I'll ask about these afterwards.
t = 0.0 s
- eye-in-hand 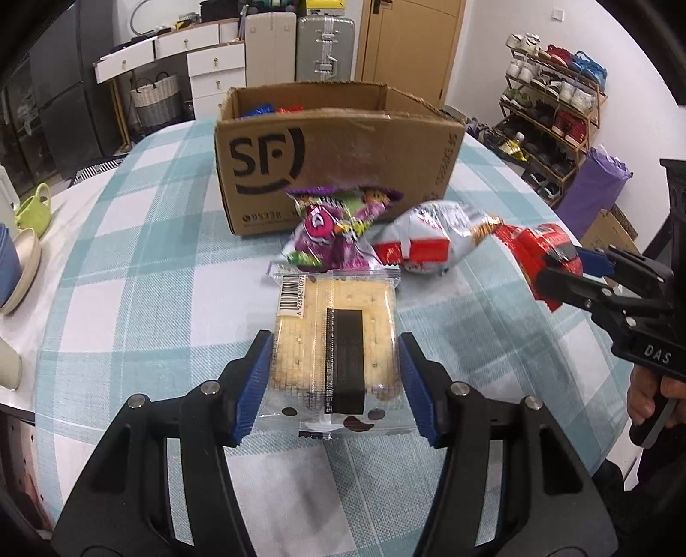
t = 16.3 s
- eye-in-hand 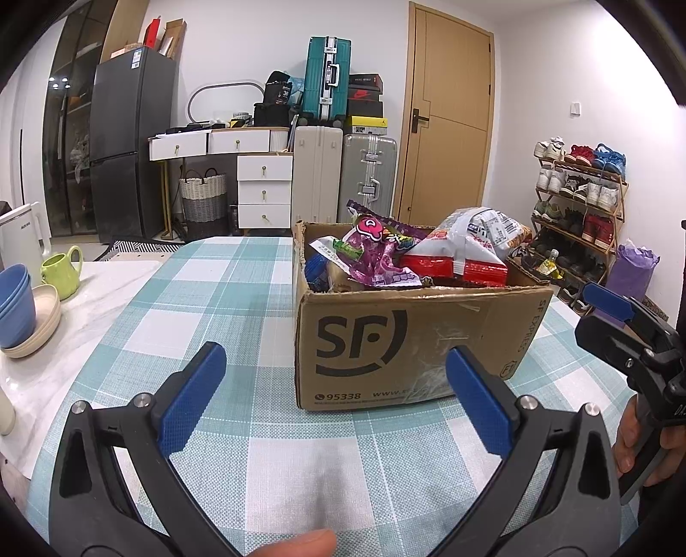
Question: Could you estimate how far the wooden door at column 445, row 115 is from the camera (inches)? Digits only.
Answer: 74.2

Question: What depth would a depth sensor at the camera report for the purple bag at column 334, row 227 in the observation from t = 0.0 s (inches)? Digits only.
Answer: 7.0

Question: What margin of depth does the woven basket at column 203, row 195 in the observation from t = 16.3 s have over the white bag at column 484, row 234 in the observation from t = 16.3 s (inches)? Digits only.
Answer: 52.8

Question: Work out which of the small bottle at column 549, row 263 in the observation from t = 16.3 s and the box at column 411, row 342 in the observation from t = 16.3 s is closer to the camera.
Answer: box

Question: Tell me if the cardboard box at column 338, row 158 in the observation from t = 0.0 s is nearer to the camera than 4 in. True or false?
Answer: false

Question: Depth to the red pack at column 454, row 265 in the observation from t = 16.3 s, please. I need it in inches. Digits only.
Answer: 7.2

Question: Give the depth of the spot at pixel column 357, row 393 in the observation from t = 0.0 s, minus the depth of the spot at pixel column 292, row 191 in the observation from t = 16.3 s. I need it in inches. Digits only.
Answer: -59.4

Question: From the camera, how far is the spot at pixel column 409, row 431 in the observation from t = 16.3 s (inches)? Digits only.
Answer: 6.6

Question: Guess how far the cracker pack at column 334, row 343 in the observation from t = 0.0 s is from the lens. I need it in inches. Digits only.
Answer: 4.5

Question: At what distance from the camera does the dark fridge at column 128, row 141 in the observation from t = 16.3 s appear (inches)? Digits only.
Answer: 47.8

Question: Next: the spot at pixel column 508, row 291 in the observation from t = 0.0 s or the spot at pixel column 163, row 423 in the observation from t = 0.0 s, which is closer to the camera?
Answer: spot at pixel column 163, row 423 in the observation from t = 0.0 s

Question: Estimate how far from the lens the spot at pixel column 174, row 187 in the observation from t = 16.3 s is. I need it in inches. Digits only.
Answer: 66.9

